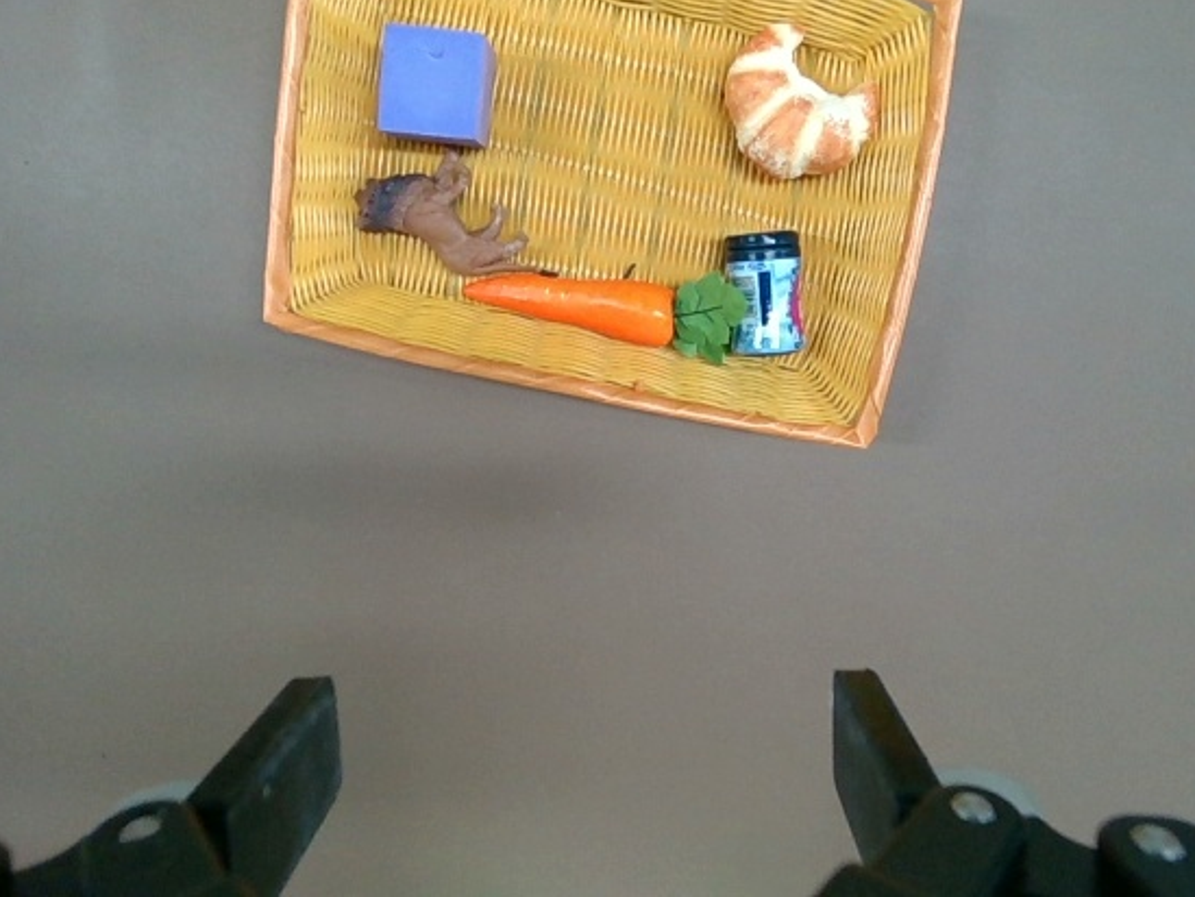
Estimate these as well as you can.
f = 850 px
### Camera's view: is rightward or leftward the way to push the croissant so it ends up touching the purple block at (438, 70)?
leftward

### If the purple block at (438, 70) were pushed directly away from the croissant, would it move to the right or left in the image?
left

